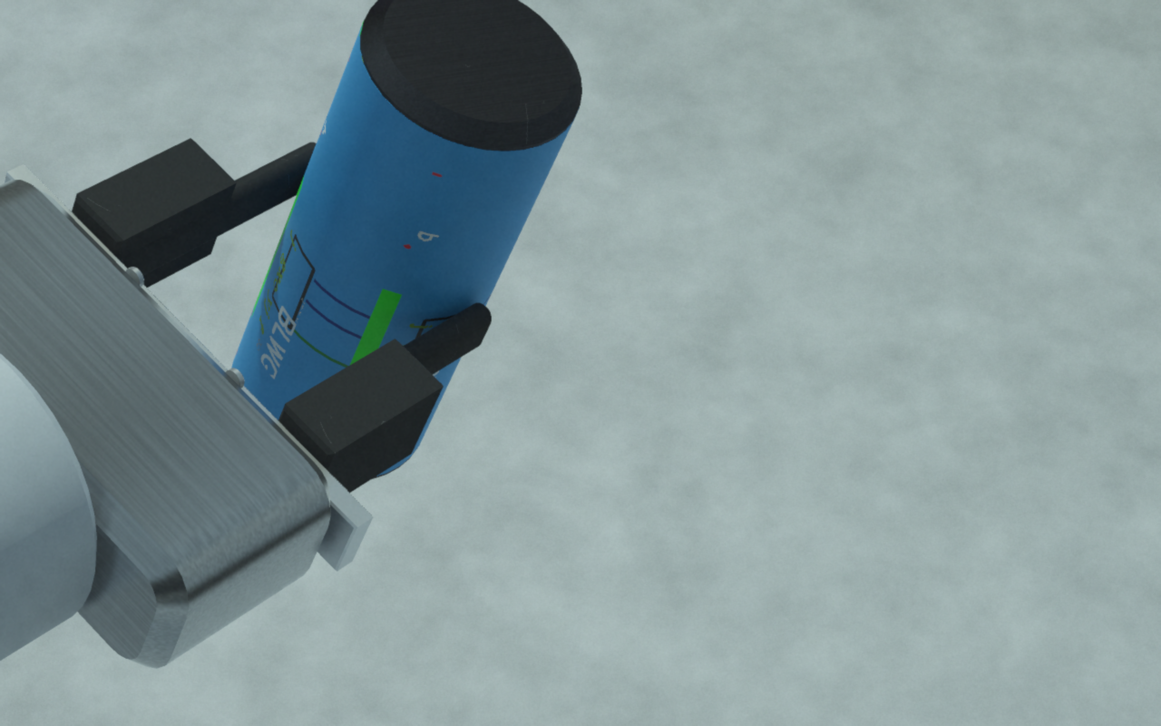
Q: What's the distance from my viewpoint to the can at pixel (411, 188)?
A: 2.1 feet
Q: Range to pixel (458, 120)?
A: 2.0 feet
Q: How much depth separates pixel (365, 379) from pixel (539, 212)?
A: 3.7 feet
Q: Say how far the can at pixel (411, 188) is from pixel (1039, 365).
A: 3.6 feet
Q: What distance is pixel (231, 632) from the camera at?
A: 5.1 feet
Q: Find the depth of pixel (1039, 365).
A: 5.5 feet
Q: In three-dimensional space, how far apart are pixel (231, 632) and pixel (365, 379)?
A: 3.1 feet
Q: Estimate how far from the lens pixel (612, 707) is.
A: 5.0 feet
